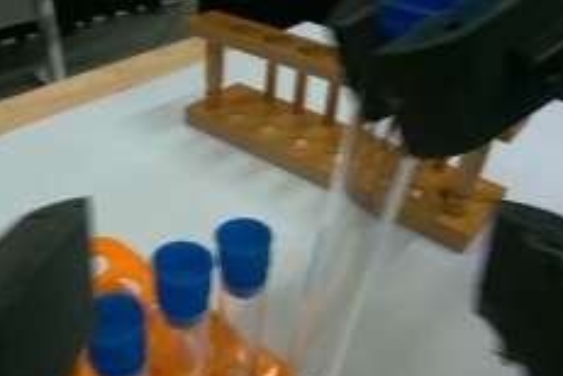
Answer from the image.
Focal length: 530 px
Prompt: Please estimate the real-world length of the blue cap near 184,260, taking its longest visible dimension. Reply in plain English.
Response: close to 0.02 metres

Prompt: What depth does the camera see the blue-capped test tube near 244,233 at? Reply in plain English.
Response: I'd say 0.15 metres.

Prompt: Across, is the blue cap near 184,260 bigger than 0.026 metres?
Response: No.

